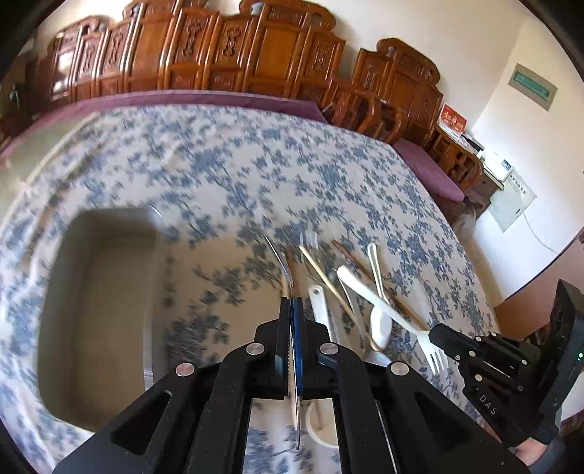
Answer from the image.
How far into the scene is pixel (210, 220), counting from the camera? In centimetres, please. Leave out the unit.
27.4
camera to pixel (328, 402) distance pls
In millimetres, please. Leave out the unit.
172
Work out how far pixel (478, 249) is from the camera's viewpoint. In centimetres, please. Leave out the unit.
135.5
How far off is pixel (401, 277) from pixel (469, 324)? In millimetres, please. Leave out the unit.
178
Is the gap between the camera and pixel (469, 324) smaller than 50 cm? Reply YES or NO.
YES
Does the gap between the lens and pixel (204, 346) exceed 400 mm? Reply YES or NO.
NO
